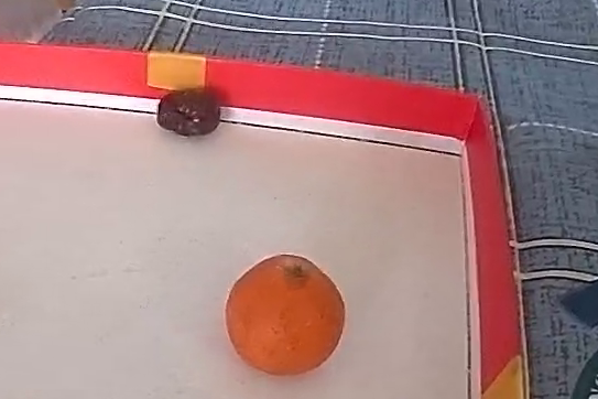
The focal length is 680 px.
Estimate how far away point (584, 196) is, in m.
0.25
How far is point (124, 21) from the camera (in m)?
0.34
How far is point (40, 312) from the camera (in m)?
0.21
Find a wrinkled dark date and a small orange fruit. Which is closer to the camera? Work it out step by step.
Wrinkled dark date: pixel (189, 112), depth ≈ 26.8 cm
Small orange fruit: pixel (286, 312), depth ≈ 17.7 cm
Comparison: 17.7 < 26.8
Closer to the camera: small orange fruit
